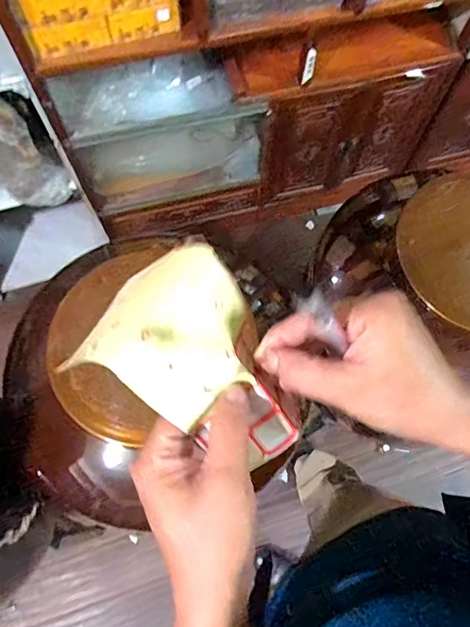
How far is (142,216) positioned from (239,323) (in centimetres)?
113.0

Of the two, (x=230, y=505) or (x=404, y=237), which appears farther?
(x=404, y=237)

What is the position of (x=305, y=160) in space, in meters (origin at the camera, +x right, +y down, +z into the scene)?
(0.207, -0.443, 1.360)

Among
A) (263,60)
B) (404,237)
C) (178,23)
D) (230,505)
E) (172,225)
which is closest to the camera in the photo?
(230,505)

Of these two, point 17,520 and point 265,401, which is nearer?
point 265,401

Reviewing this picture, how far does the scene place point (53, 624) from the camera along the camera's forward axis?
46.98 inches

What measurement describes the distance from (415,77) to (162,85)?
0.615 m

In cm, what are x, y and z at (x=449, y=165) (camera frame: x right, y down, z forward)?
(71.1, -48.7, 152.3)

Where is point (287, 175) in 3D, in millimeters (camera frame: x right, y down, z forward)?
(160, -412, 1399)

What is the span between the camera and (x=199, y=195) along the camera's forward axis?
1381mm

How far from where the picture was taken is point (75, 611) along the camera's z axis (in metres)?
1.224

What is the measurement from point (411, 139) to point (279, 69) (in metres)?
0.478

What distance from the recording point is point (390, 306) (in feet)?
0.835

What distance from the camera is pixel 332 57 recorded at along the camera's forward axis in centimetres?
109.1

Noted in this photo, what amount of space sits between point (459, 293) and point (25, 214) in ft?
4.816

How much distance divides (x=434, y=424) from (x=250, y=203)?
129.3 cm

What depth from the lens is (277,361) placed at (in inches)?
10.84

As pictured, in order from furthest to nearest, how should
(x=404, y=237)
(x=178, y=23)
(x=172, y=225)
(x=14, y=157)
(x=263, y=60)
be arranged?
(x=172, y=225), (x=263, y=60), (x=14, y=157), (x=178, y=23), (x=404, y=237)

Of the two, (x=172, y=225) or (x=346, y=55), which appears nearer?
(x=346, y=55)

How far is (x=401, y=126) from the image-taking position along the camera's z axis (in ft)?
4.319

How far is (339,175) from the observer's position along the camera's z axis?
4.765 feet

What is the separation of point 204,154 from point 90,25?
1.479 feet

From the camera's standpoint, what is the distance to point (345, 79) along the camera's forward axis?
1134 millimetres
